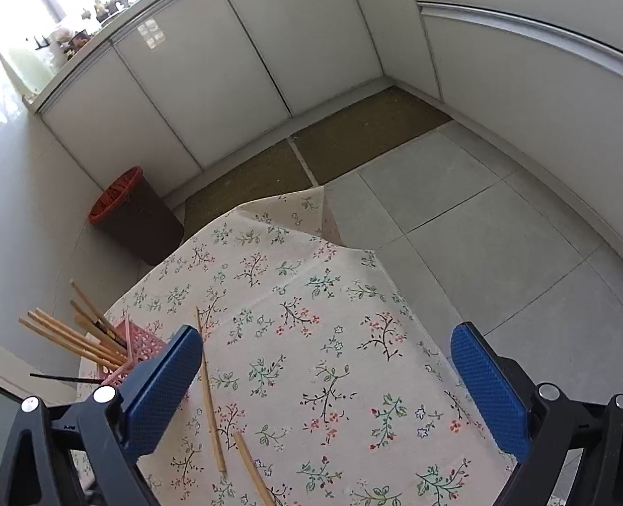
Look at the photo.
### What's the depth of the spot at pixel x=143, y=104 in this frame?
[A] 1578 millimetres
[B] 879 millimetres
[B] 879 millimetres

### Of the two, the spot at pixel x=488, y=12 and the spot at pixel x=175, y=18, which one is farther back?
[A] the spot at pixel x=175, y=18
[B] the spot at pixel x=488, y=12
[A] the spot at pixel x=175, y=18

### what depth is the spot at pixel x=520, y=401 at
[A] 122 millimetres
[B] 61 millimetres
[B] 61 millimetres

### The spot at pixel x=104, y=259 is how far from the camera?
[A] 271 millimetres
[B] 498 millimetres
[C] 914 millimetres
[C] 914 millimetres

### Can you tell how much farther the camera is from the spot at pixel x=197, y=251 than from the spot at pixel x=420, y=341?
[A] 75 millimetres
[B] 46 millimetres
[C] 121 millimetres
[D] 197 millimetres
[D] 197 millimetres

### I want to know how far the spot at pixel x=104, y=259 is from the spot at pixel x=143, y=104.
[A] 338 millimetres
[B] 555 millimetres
[B] 555 millimetres

